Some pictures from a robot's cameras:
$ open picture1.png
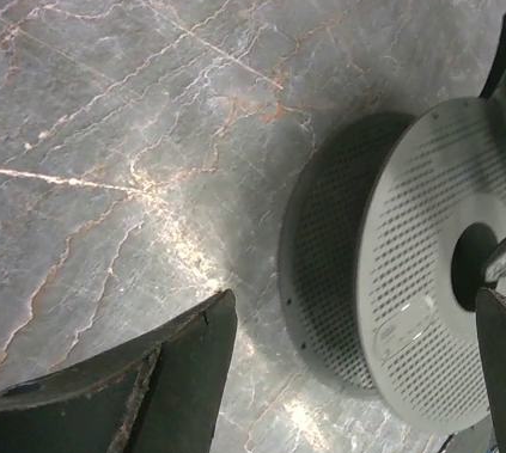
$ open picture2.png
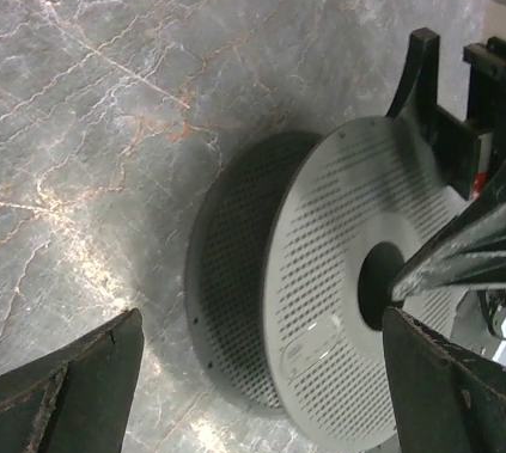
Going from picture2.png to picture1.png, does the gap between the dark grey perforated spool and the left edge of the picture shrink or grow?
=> grow
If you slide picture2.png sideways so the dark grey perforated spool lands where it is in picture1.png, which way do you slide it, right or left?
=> right
